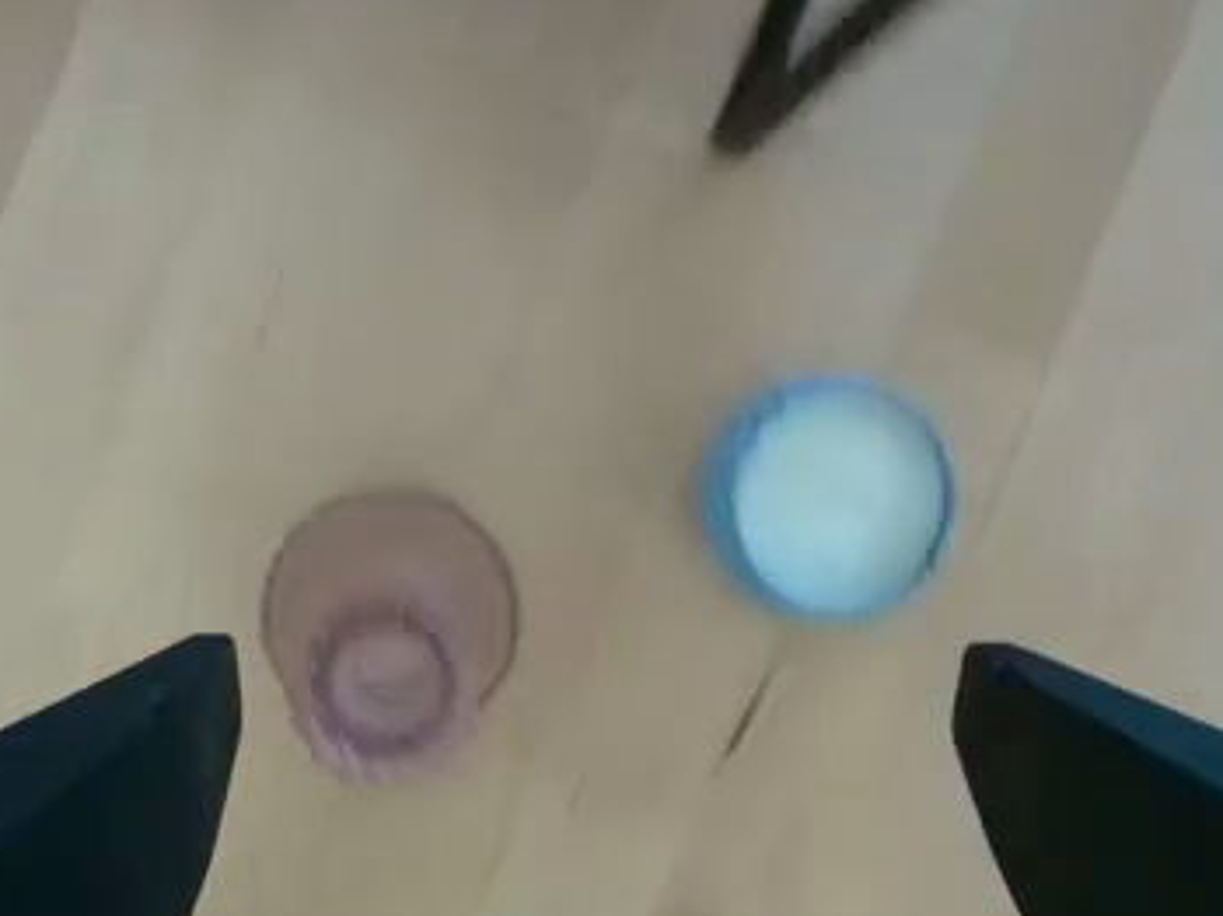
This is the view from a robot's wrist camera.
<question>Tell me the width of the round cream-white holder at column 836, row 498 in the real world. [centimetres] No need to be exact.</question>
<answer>6 cm</answer>
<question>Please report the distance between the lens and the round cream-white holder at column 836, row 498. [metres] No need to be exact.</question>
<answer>0.29 m</answer>
